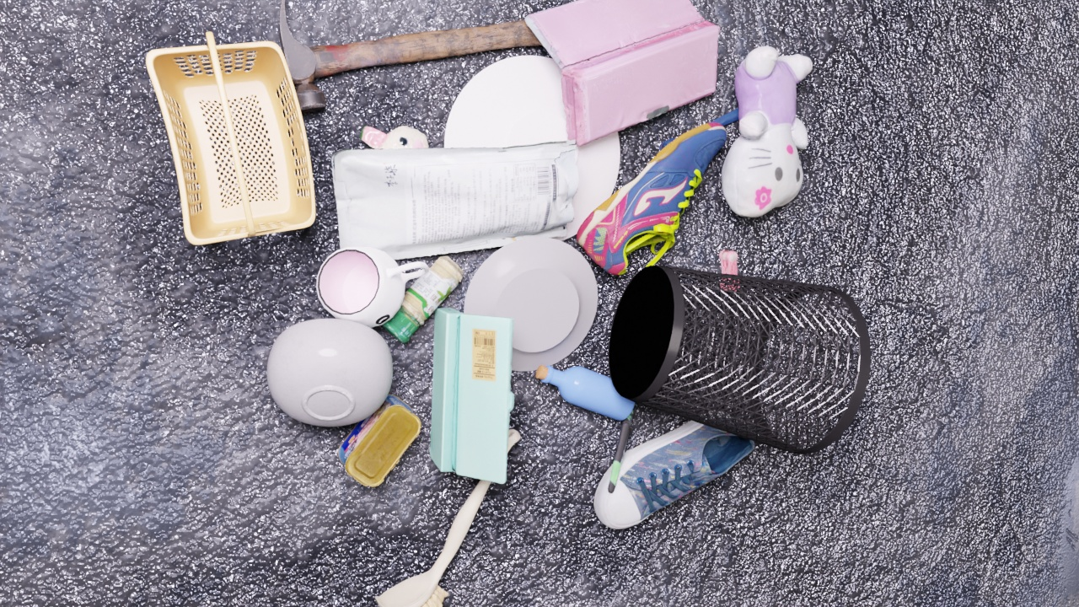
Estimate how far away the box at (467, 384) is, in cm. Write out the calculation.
Endpoints: (475, 315), (470, 478)
True size ≈ 18.5 cm
Size in pixels = √((475 - 470)² + (478 - 315)²) = 163 px
Focal length ≈ 770 px
Distance = focal length × true size / size in pixels = 770 × 18.5 / 163 = 87.4 cm
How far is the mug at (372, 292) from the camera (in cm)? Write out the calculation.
Endpoints: (317, 293), (428, 266)
True size ≈ 12.6 cm
Size in pixels = √((428 - 317)² + (293 - 266)²) = 114 px
Distance = focal length × true size / size in pixels = 770 × 12.6 / 114 = 85.1 cm
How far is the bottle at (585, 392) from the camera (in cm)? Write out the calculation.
Endpoints: (536, 370), (634, 406)
True size ≈ 13.2 cm
Size in pixels = √((634 - 536)² + (406 - 370)²) = 104 px
Distance = focal length × true size / size in pixels = 770 × 13.2 / 104 = 97.7 cm
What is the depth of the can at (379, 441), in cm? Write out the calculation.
Endpoints: (407, 404), (351, 476)
True size ≈ 10.4 cm
Size in pixels = √((407 - 351)² + (476 - 404)²) = 91 px
Distance = focal length × true size / size in pixels = 770 × 10.4 / 91 = 88.0 cm
